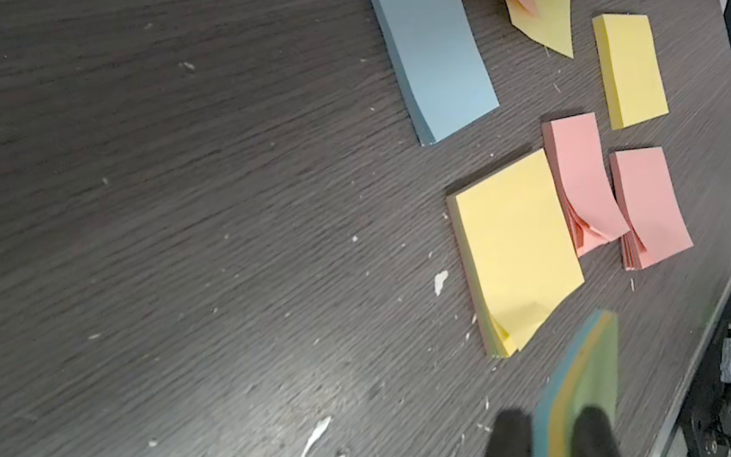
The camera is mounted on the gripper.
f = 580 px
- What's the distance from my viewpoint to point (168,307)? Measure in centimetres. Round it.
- around 20cm
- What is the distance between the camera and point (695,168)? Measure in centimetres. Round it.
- around 47cm
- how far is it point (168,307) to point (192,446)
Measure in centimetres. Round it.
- around 4cm
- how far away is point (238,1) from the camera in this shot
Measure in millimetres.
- around 211mm
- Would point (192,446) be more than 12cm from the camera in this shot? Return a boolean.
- true
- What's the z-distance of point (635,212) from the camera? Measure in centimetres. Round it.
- around 37cm
